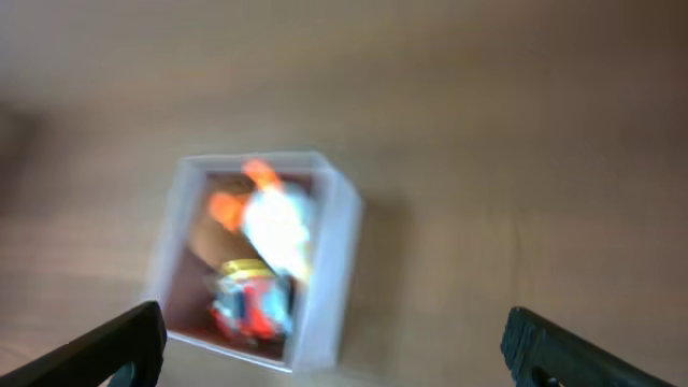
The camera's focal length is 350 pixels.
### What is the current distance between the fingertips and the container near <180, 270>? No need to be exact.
37 centimeters

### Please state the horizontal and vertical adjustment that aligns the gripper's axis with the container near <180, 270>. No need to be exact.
19 centimeters left, then 18 centimeters down

